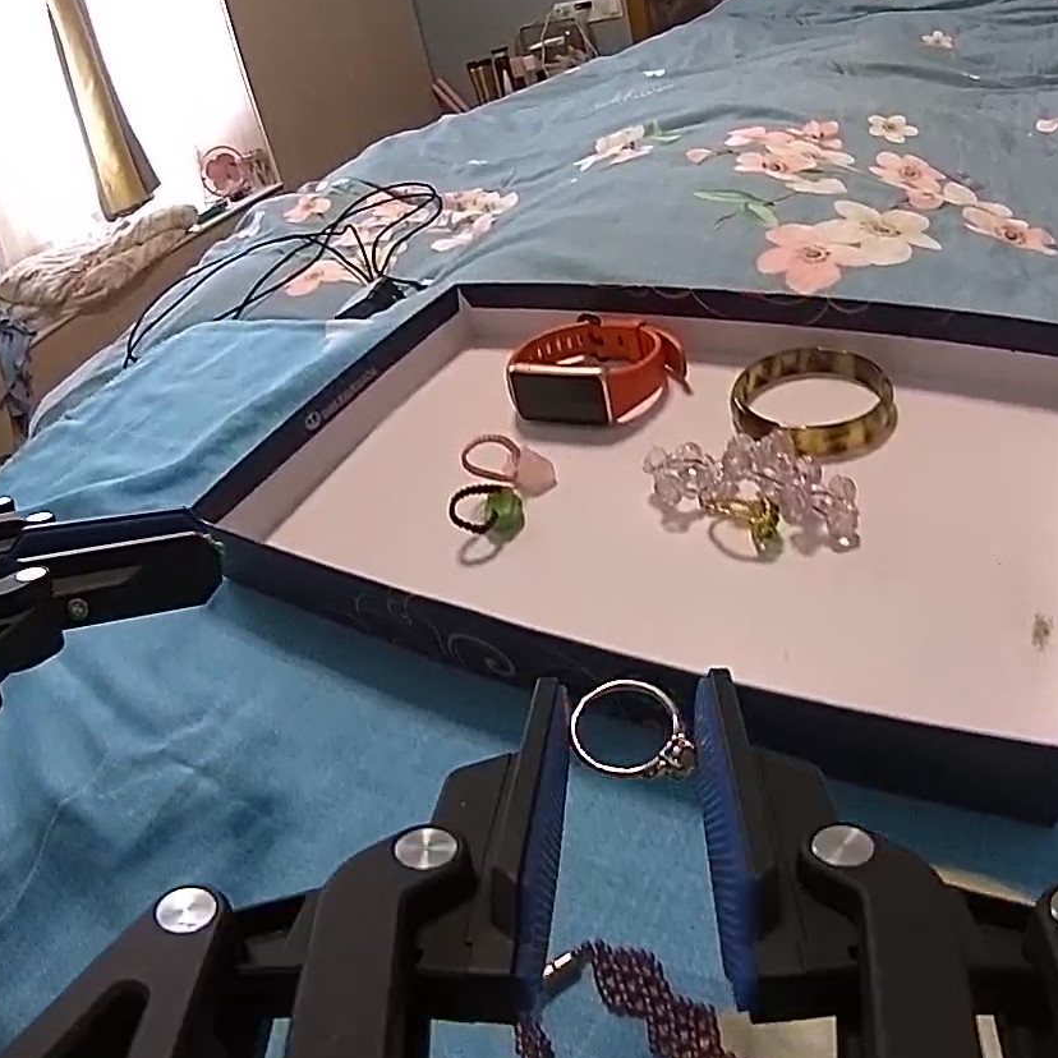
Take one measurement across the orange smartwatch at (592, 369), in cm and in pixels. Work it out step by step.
Physical span ≈ 7.3 cm
Edges: (506, 369), (685, 369)
Apparent span = 685 - 506 = 179 px
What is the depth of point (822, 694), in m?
0.195
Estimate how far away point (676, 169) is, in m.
0.654
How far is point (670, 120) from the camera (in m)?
0.860
